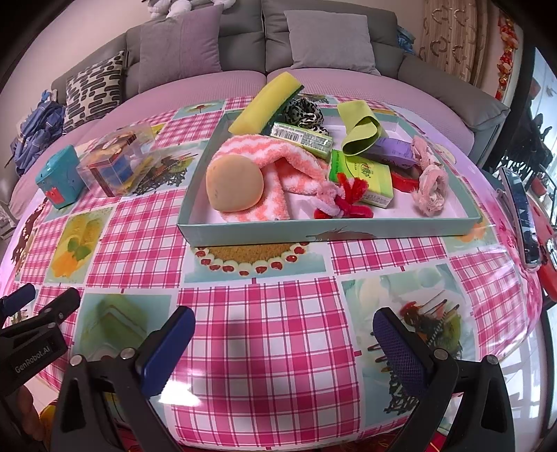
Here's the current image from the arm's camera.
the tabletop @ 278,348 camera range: 4.7 inches
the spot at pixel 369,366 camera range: 4.2 inches
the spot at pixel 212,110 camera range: 15.5 inches
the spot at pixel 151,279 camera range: 6.2 inches
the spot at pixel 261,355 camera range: 4.6 inches
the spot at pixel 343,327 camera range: 5.0 inches
